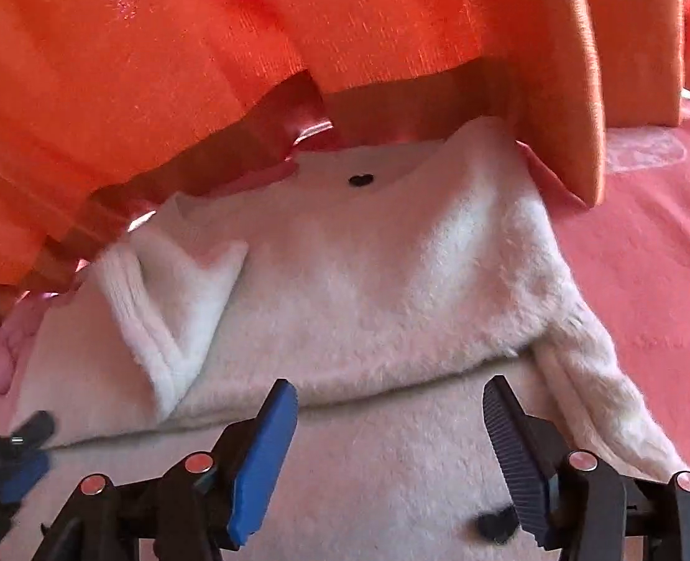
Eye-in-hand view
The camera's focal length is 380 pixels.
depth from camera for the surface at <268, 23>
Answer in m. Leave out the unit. 0.297
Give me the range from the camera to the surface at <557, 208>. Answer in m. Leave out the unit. 0.222
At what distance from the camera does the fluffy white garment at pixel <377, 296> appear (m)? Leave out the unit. 0.208
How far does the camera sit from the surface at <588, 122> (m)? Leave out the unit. 0.182
